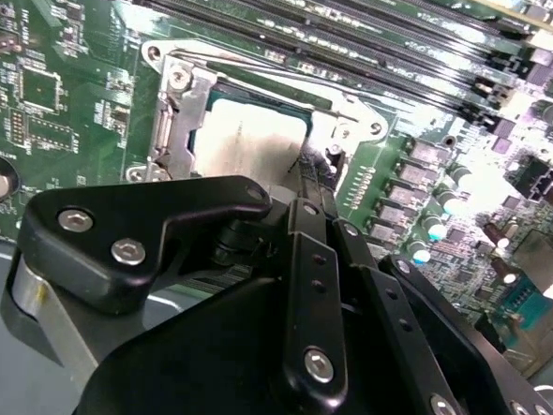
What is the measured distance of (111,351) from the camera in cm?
6.4

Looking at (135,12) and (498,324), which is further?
(498,324)

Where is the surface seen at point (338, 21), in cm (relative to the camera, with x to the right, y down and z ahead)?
(2.3, -6.8, 13.5)

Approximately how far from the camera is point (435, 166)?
160mm

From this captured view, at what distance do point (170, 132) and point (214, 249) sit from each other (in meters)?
0.070

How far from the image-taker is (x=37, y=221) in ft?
0.226

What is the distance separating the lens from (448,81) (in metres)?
0.143

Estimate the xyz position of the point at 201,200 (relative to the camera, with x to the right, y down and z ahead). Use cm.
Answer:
(-2.0, -0.2, 9.7)

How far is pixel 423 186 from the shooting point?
0.541 ft

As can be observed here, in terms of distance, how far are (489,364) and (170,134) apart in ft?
0.445

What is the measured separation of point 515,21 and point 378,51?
0.048 meters

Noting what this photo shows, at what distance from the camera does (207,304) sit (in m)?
0.074

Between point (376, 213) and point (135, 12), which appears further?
point (376, 213)

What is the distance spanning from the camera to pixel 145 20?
0.461 feet

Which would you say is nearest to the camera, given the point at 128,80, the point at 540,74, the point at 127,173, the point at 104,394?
the point at 104,394

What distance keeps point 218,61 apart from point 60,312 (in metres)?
0.109

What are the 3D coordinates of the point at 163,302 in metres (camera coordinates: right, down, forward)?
(-0.060, 0.050, 0.198)

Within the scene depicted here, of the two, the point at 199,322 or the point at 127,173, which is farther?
the point at 127,173

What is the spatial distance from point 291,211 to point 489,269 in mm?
128

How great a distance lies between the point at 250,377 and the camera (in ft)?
0.207

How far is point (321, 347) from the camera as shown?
6.6 centimetres

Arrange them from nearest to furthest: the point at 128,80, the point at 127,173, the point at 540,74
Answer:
the point at 540,74 < the point at 128,80 < the point at 127,173

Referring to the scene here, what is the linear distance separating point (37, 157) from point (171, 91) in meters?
0.076
